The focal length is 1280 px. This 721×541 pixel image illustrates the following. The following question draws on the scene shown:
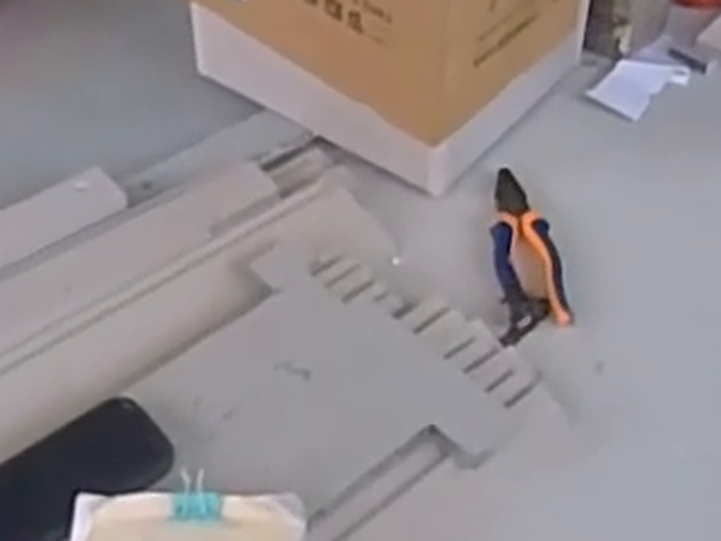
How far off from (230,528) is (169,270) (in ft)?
0.896

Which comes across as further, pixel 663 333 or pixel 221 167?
pixel 221 167

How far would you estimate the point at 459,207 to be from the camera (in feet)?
3.831

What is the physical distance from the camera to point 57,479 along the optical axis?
3.017 ft

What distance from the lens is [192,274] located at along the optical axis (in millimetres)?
1081

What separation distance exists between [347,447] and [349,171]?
13.77 inches

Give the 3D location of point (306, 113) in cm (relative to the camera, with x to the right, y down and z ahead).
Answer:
(-5.3, -15.5, 126.0)

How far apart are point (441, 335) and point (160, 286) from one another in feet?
0.782

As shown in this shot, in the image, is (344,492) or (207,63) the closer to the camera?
(344,492)

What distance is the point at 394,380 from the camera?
0.991 meters

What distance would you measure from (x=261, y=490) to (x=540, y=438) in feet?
0.695

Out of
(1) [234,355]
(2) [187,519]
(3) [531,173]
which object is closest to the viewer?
(2) [187,519]

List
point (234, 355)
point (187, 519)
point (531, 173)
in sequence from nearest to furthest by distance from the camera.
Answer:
point (187, 519) < point (234, 355) < point (531, 173)

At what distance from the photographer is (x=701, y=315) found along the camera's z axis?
108.0 centimetres

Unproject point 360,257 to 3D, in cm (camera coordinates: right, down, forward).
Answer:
(0.0, -1.2, 111.5)

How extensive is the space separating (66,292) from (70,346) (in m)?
0.065

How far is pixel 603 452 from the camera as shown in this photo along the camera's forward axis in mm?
957

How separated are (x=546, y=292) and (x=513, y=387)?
0.119 metres

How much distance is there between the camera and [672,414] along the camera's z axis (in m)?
0.997

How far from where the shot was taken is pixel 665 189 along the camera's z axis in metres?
1.202

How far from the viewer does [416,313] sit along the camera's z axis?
41.12 inches

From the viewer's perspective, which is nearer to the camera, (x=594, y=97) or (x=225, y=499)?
(x=225, y=499)

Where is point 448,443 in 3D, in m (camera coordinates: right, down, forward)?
(0.065, 0.128, 0.947)
